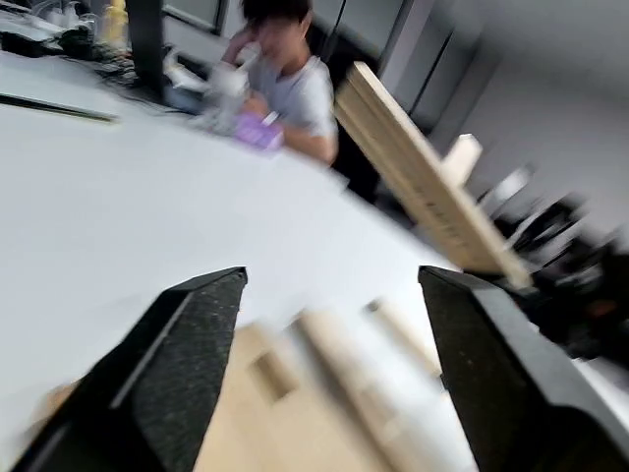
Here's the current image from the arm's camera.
Input: How far does the spot at (x=534, y=300) lie from the point of view of this shot, in millimeters? Answer in JSON.
Output: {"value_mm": 224}
Input: Please tell me the depth of the spot at (x=224, y=329) as seen from the camera. In millimeters, please. Answer in JSON.
Output: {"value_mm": 85}
Input: Camera distance of the spot at (x=495, y=294), in millimeters? Answer in JSON.
Output: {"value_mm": 67}
